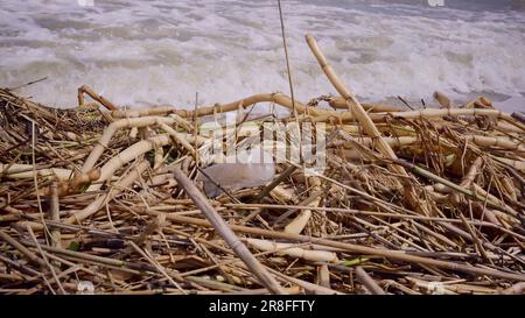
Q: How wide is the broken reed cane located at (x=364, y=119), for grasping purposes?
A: 0.03 m
